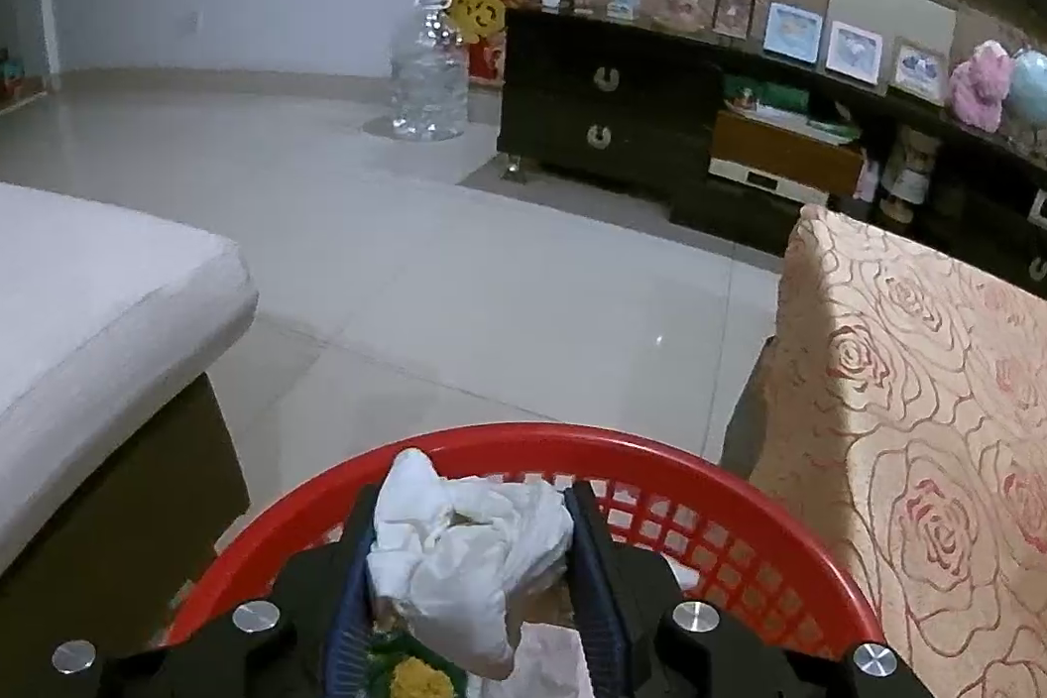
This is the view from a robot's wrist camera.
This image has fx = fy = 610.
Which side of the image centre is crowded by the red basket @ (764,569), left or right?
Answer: right
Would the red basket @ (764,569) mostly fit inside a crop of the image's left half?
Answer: no
